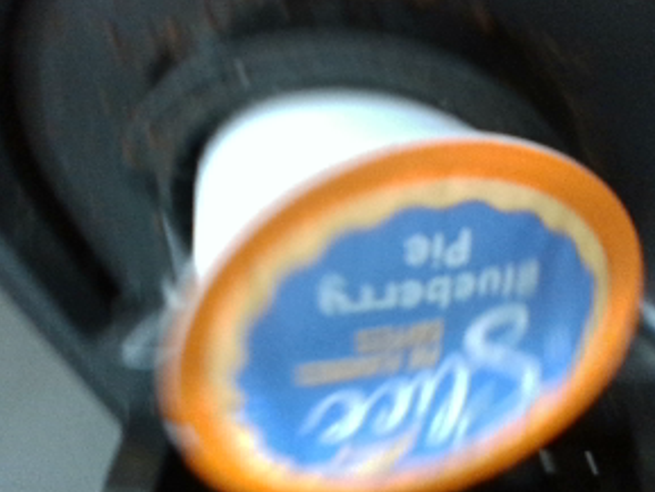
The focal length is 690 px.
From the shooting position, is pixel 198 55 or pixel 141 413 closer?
pixel 198 55

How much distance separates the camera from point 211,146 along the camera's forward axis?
8.4cm

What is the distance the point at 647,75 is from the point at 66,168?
0.078 m

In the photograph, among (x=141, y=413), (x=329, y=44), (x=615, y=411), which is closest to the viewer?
(x=329, y=44)

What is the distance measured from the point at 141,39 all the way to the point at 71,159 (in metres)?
0.027

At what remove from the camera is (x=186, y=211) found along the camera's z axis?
0.095m

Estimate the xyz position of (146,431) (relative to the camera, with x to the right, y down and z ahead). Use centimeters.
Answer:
(-3.6, 3.7, 13.8)

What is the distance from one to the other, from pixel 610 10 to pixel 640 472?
8.4 cm

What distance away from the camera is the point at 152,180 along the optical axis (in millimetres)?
91

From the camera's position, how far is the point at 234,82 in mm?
76

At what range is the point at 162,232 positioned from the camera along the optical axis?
4.33 inches

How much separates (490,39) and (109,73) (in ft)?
0.153

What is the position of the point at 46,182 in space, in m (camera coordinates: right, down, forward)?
(-0.042, -0.009, 0.105)

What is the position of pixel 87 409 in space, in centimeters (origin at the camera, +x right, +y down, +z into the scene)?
(-16.6, 11.3, 48.5)

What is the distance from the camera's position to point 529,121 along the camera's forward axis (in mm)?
74

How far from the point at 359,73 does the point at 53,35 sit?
38 millimetres

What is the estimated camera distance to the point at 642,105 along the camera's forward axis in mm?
80

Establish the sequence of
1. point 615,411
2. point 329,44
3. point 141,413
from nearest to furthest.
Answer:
point 329,44
point 615,411
point 141,413

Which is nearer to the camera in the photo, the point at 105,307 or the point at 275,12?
the point at 275,12

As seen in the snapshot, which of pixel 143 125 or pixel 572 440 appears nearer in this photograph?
pixel 143 125

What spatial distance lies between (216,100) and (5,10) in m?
0.026

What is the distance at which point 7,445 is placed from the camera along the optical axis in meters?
0.475

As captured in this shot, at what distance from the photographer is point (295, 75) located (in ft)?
0.244
